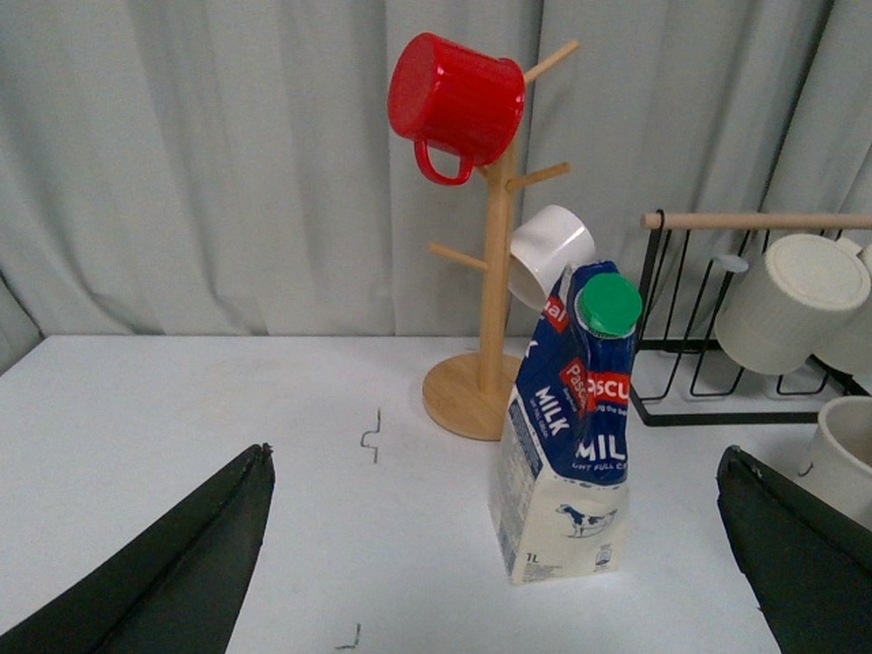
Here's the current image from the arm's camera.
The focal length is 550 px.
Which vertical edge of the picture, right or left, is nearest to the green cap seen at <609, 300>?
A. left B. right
B
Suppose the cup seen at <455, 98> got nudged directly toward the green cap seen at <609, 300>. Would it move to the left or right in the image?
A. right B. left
A
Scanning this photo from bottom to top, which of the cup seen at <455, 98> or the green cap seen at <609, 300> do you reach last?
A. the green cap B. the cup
B
